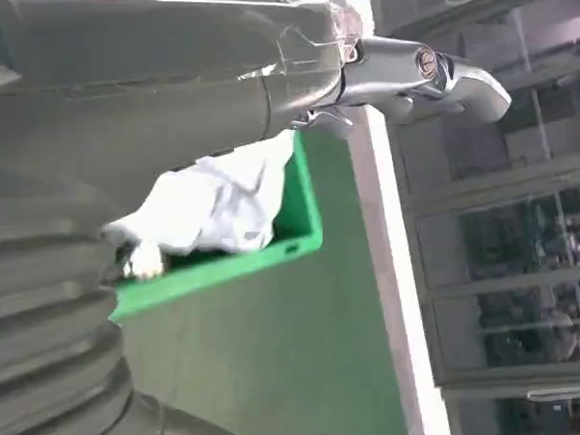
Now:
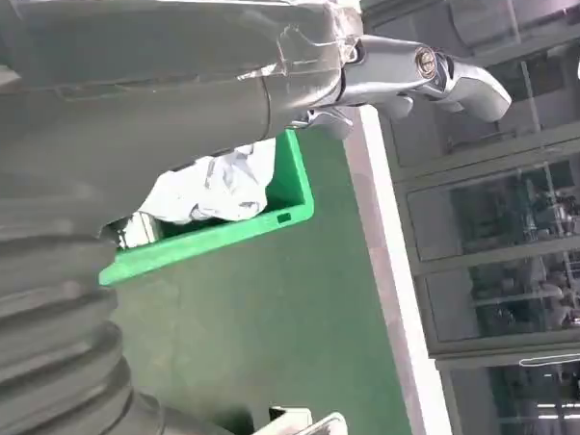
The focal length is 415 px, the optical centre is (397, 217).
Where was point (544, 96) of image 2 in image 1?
[554, 124]
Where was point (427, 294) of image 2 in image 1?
[434, 320]
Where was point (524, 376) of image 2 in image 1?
[532, 407]
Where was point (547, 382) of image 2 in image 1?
[556, 414]
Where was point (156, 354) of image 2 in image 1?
[158, 387]
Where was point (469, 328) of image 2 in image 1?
[477, 357]
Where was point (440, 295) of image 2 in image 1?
[447, 322]
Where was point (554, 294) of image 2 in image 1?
[564, 323]
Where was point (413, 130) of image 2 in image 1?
[423, 156]
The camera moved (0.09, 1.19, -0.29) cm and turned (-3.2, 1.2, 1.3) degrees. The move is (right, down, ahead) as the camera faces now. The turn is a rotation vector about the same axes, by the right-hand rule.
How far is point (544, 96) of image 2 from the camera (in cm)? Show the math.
Match in image 1: (554, 124)
Lens distortion: small
Without the rotation = (554, 124) rotated by (3.2, -1.2, -1.3) degrees = (544, 97)
Shift in y = 97 − 96 = 1 px, too small to triangulate
Depth by eye ≈ 274.0 cm
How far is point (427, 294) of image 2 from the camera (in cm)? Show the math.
Match in image 1: (434, 320)
Lens distortion: small
Without the rotation = (434, 320) rotated by (3.2, -1.2, -1.3) degrees = (427, 295)
Shift in y = 295 − 294 = 1 px, too small to triangulate
Depth by eye ≈ 295.1 cm
